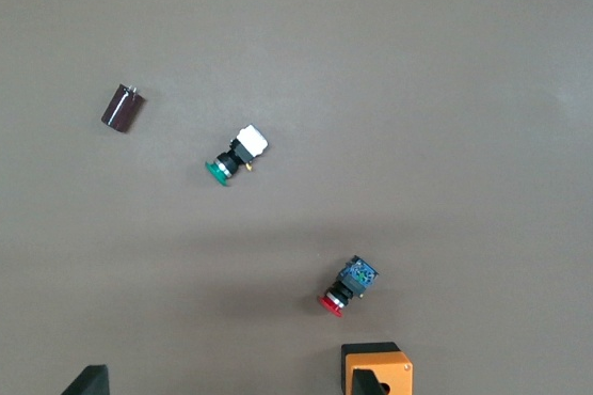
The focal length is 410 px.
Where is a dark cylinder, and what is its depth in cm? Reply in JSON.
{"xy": [122, 107], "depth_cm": 49.6}
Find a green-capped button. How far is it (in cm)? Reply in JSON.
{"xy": [235, 158], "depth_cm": 50.7}
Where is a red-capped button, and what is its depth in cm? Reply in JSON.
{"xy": [346, 287], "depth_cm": 53.9}
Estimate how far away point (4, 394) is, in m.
0.579
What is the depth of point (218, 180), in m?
0.510
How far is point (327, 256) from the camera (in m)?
0.553
